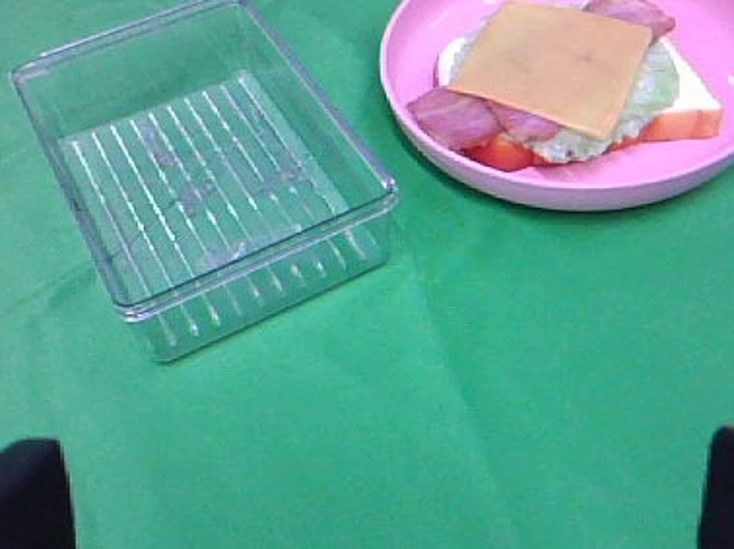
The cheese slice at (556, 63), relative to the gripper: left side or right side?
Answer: right
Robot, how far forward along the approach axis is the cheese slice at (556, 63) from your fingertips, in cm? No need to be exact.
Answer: 40
